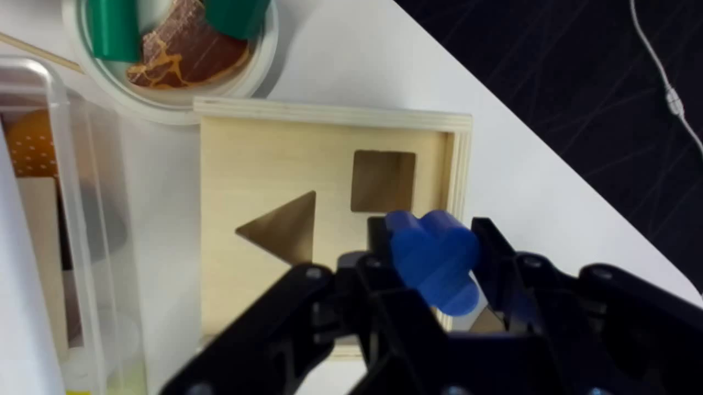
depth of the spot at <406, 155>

21.9 centimetres

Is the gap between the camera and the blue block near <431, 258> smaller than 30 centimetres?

yes

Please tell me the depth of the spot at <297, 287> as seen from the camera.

11.2 centimetres

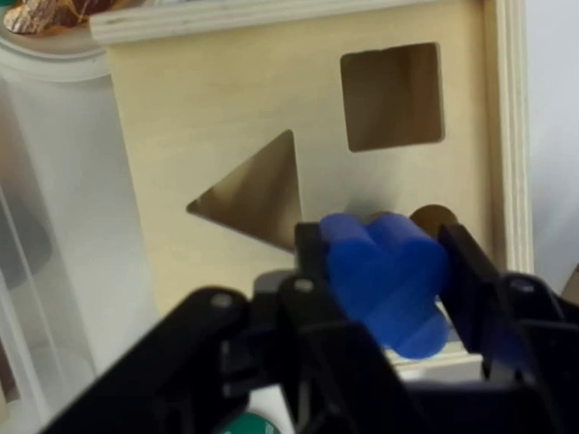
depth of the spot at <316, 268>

13.7 centimetres

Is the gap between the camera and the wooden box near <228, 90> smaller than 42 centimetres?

yes

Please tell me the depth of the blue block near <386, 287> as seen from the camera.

15.8 centimetres

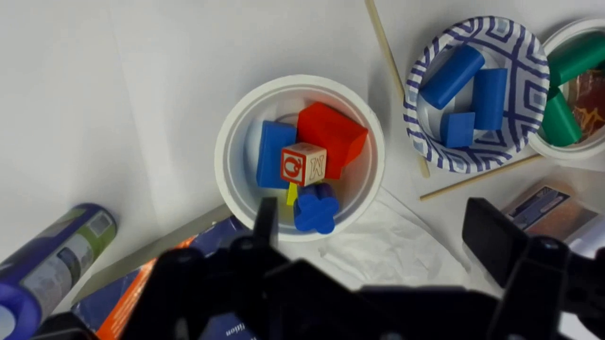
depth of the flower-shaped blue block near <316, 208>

30.9 centimetres

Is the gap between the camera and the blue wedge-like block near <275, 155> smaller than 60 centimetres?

yes

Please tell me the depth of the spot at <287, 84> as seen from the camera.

30.2 centimetres

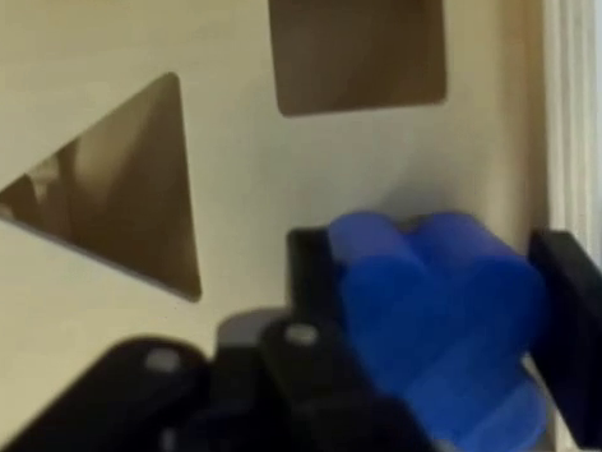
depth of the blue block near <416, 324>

16.1 centimetres

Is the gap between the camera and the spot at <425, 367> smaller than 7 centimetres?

no

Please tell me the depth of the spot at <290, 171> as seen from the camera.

18.8 centimetres

